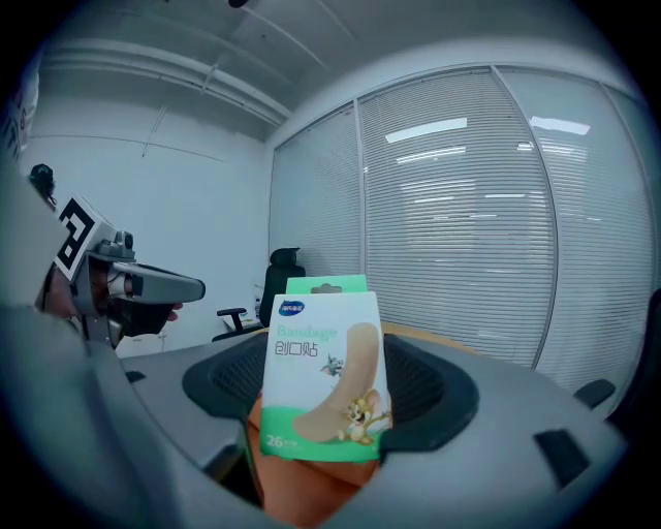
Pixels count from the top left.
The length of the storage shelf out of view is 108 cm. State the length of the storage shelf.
The storage shelf is 108 cm long.

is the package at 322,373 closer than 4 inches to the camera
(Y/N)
Y

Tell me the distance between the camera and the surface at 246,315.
~59.5 inches

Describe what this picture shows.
A wide-angle view of a gripper holding a white and green bandage box in a room with white walls, blinds behind glass panels and a black office chair, with another gripper-like device at the left.

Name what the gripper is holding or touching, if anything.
A white and green bandage box

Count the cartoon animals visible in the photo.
Two

